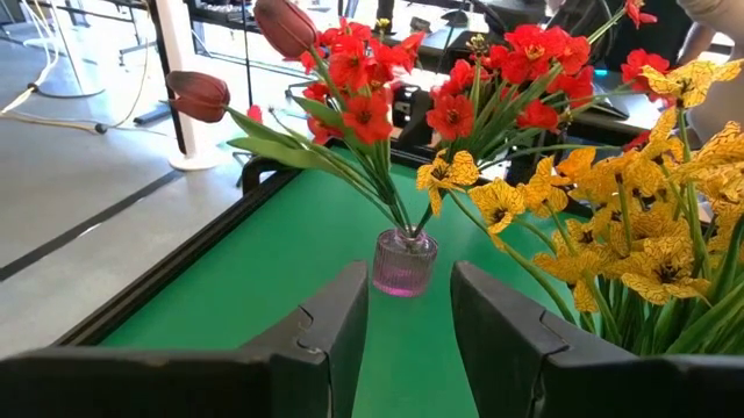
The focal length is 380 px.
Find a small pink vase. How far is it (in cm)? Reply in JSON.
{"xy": [402, 261], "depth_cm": 40.9}
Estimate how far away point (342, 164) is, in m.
0.331
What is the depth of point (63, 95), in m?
2.701
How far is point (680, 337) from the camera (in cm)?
15.8
